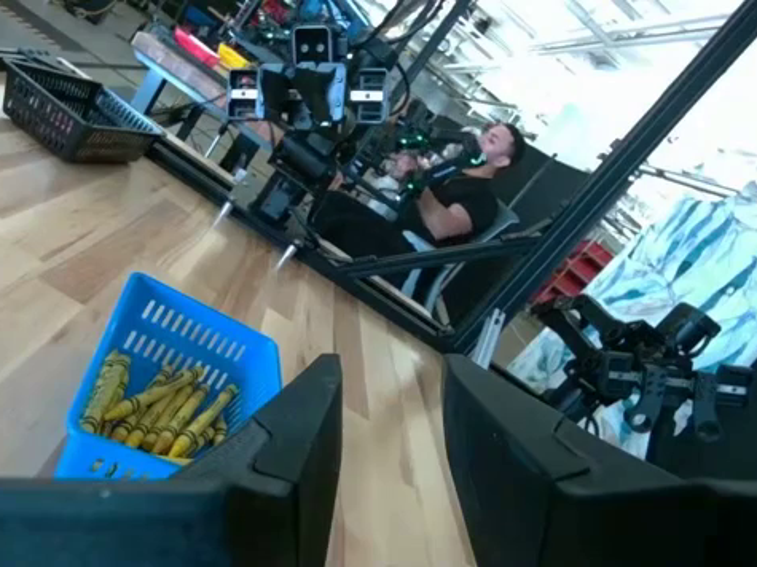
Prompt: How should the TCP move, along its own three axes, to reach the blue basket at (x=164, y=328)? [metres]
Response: 0.139 m left, 0.091 m down, 0.229 m forward.

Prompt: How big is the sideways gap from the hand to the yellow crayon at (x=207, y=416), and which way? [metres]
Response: 0.105 m left.

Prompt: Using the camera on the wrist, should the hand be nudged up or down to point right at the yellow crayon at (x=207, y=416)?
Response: Down.

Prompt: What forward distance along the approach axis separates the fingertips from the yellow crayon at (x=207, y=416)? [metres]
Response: 0.194 m.

